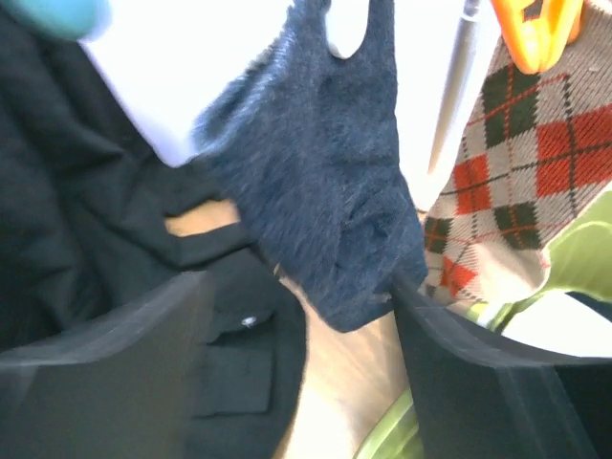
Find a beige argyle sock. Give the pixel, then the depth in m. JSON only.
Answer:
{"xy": [535, 163], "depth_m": 0.174}

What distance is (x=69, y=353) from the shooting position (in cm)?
7.3

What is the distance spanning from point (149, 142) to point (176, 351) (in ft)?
1.72

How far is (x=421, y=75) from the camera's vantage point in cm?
51.1

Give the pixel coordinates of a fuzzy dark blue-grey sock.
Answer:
(325, 163)

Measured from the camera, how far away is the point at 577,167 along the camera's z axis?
160mm

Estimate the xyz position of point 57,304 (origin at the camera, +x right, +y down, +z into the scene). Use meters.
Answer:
(-0.254, 0.074, 0.376)

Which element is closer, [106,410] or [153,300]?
[106,410]

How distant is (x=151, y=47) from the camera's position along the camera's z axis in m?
0.49

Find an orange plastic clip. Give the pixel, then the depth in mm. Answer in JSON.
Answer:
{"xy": [535, 29], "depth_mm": 125}

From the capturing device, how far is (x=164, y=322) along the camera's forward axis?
11.0cm

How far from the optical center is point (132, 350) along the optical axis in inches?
3.56

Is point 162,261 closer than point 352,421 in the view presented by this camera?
No

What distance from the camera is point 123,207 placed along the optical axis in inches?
18.99

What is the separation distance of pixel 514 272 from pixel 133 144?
51.8 centimetres

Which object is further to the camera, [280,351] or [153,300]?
[280,351]

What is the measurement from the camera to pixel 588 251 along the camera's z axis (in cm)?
35.7

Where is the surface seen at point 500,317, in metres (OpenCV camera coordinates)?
(0.180, 0.081, 0.350)

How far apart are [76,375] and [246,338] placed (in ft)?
1.18

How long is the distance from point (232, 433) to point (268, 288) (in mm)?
159
